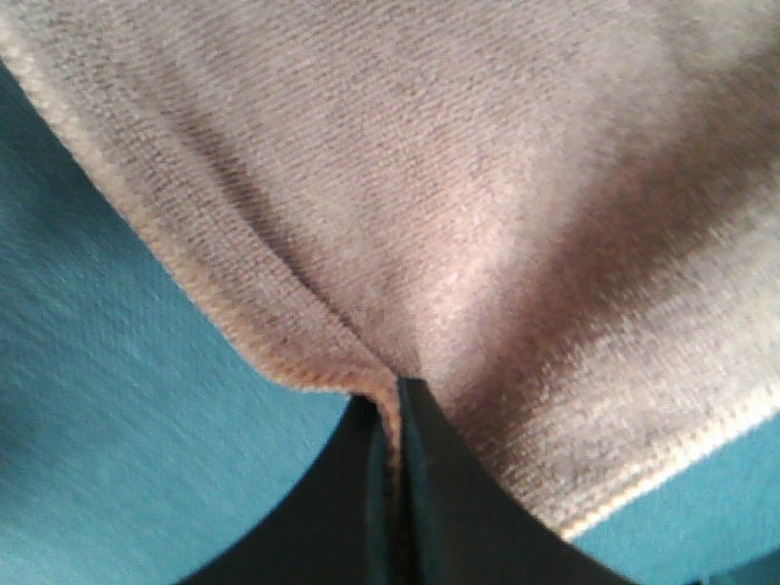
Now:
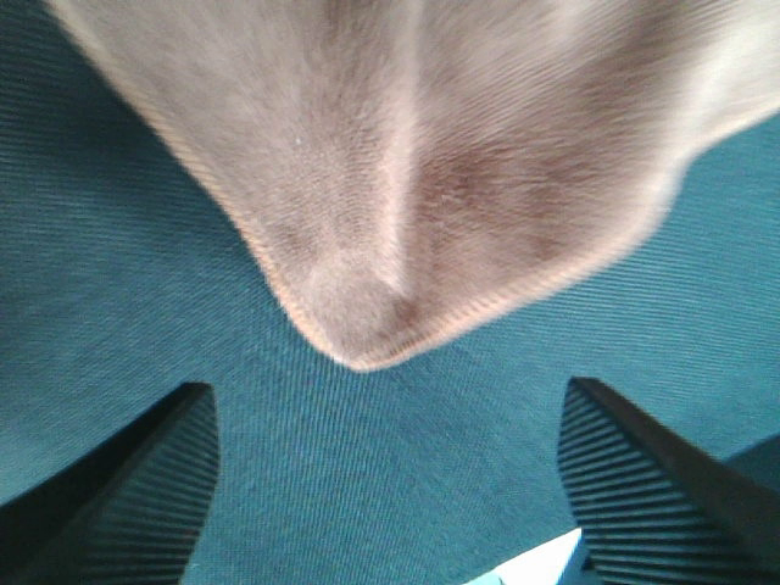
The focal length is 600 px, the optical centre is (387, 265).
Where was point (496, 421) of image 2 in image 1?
hidden
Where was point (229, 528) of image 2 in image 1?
out of view
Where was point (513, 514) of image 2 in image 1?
out of view
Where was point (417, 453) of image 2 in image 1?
hidden
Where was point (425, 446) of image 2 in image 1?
hidden
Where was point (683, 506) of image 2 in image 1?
on the gripper
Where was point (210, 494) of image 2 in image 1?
on the gripper
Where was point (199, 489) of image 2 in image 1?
on the gripper
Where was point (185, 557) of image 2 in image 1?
on the gripper
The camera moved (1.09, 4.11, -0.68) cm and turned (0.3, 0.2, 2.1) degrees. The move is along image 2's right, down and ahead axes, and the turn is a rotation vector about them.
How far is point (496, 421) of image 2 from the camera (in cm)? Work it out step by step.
Same point in image 1: hidden, so can't triangulate
Depth ≈ 23.7 cm
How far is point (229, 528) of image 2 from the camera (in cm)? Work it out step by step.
Same point in image 1: out of view, so can't triangulate
Depth ≈ 24.7 cm
